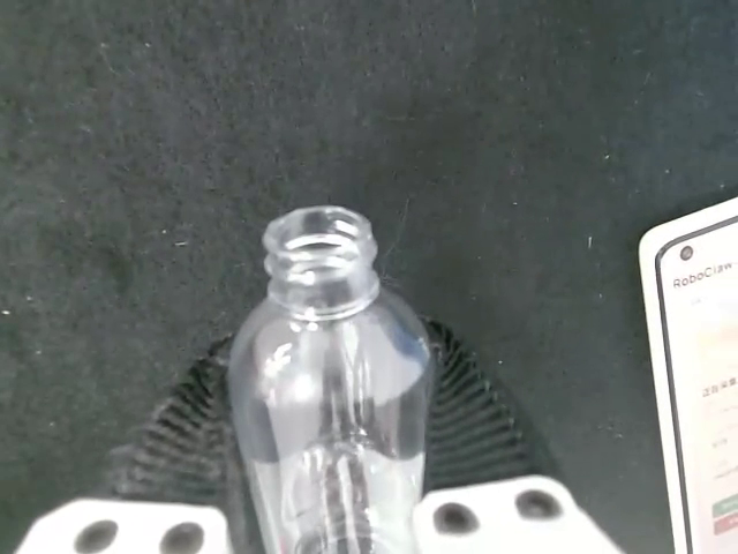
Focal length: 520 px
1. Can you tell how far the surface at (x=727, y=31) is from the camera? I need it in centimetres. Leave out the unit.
16.4
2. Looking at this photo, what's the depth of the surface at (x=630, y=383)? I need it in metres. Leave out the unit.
0.191
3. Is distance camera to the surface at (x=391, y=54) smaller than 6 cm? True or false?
False.
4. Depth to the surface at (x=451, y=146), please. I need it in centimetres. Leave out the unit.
15.9
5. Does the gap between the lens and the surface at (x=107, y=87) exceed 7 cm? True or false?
True.
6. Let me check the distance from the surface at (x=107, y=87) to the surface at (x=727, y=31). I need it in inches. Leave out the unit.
7.3
